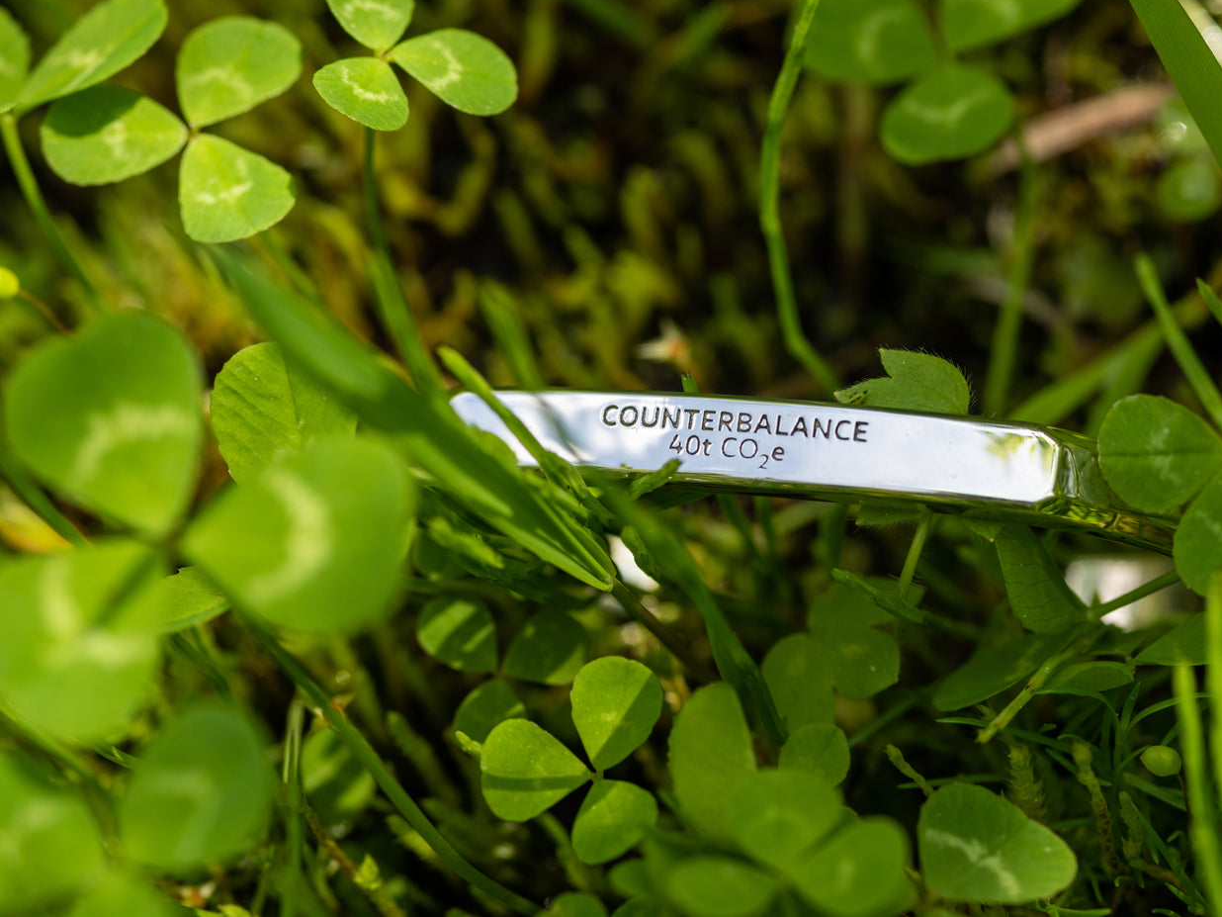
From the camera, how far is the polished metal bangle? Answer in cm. 9.3
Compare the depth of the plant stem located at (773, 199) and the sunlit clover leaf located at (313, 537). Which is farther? plant stem
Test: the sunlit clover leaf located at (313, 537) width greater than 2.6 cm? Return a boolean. False
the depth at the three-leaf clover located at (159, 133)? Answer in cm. 10.8
